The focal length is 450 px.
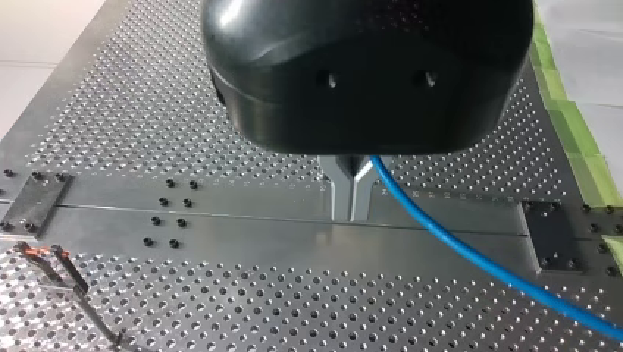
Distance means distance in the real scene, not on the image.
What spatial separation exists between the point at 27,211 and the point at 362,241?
40.4 centimetres

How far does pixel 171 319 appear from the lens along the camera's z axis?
0.46 meters

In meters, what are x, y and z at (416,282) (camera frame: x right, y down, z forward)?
(0.110, 0.102, 0.492)

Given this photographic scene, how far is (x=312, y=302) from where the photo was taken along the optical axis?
474mm

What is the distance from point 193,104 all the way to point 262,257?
298 mm

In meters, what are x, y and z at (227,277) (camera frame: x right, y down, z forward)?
(-0.099, 0.097, 0.493)

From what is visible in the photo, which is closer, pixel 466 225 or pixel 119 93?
pixel 466 225

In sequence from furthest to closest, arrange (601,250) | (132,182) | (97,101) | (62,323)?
1. (97,101)
2. (132,182)
3. (601,250)
4. (62,323)

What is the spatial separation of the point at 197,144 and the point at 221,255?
0.19 meters

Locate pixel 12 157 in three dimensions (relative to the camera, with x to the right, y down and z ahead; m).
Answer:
(-0.409, -0.044, 0.602)

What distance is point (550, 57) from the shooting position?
30.55 inches

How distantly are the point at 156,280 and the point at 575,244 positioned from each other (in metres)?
0.48

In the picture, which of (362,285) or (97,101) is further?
(97,101)

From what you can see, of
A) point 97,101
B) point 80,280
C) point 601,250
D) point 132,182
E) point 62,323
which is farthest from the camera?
point 97,101

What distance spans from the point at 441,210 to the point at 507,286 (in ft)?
0.39

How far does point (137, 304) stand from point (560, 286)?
456mm

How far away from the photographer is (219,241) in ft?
1.72

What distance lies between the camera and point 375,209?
1.830 ft

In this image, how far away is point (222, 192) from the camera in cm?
57.0

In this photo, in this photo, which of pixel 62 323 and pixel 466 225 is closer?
pixel 62 323

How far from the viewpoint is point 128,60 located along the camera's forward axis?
2.468 ft

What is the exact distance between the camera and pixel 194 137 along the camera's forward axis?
635mm

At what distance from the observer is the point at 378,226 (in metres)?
0.54
